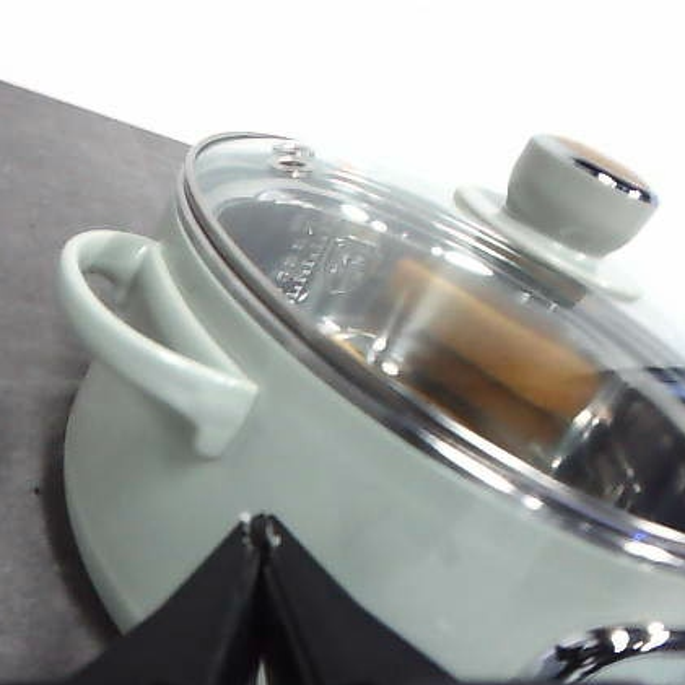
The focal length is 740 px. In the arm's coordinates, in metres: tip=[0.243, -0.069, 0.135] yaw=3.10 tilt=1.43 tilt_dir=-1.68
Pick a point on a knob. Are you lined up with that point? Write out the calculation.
Knob: pixel (573, 187)
Where the gripper would land if lowered vertically: below the picture
Offset right in the picture ≈ 0.076 m
Offset up in the picture ≈ 0.127 m
Picture right, in the arm's axes = (cos(yaw), sin(yaw)) = (cos(3.10), sin(3.10)) = (-0.999, 0.042)
Picture up, in the arm's axes = (-sin(yaw), cos(yaw)) = (-0.042, -0.999)
Move = offset right · picture right + offset up · picture up = 0.076 · (-0.999, 0.042) + 0.127 · (-0.042, -0.999) = (-0.081, -0.124) m
New position = tip + move = (0.243, -0.069) + (-0.081, -0.124) = (0.162, -0.193) m
Length of the move = √((-0.081)² + (-0.124)²) = 0.148 m
Lined up (within 0.02 m)? 0.148 ≥ 0.02, so no
